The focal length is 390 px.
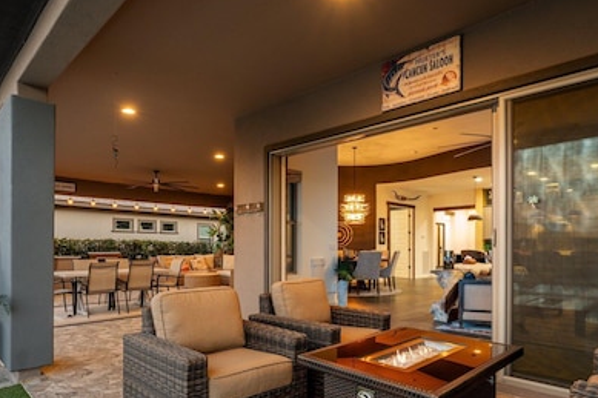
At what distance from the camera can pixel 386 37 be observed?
336cm

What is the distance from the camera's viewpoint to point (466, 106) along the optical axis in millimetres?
3209

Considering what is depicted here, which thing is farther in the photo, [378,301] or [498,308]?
[378,301]

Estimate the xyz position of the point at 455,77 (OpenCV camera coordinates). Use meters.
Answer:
(1.23, -0.93, 3.23)

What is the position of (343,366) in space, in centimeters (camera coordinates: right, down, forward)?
(22, 82, 182)

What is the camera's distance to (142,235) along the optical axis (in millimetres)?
15212

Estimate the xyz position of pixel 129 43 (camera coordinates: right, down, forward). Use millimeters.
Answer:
(-1443, -1294, 3472)

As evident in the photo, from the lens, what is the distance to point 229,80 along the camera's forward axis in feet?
13.9

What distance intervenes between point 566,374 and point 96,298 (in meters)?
8.64

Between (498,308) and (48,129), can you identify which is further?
(48,129)

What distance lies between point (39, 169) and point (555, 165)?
4.13m

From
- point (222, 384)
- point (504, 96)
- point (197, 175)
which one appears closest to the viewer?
point (222, 384)

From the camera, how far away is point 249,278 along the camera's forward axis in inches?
190

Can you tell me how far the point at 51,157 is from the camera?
140 inches

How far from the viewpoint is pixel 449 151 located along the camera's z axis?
8.59m

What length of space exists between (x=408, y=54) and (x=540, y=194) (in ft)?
5.28

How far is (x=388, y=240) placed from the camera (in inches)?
471

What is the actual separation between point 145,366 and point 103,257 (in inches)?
396

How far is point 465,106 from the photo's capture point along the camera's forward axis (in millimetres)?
3217

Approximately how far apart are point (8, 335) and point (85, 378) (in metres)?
0.75

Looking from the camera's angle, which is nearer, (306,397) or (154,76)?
(306,397)

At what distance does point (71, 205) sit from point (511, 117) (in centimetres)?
1348

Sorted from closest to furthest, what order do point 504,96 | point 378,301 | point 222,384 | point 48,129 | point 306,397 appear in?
point 222,384
point 306,397
point 504,96
point 48,129
point 378,301
